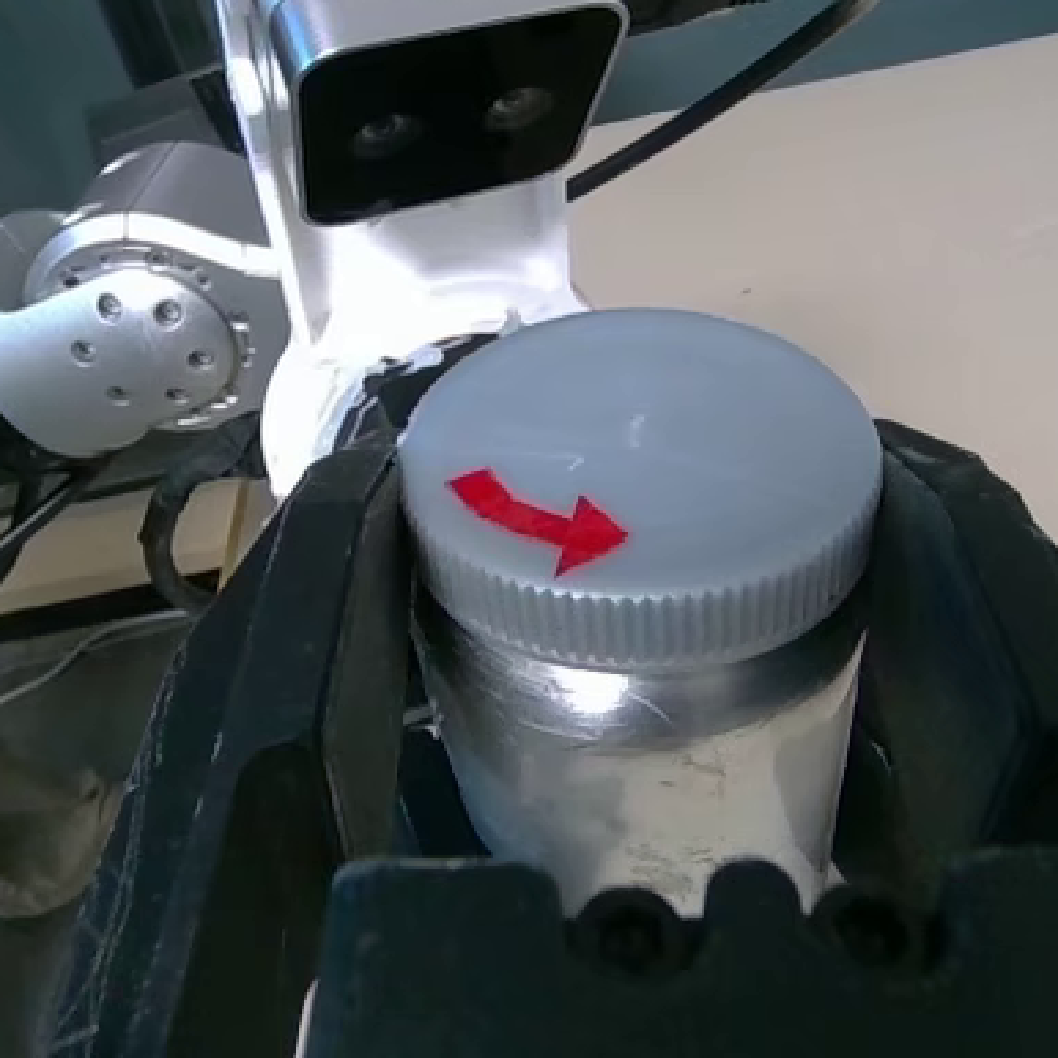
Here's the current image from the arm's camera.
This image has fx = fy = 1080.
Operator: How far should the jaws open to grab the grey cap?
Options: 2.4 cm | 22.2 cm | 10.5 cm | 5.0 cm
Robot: 5.0 cm
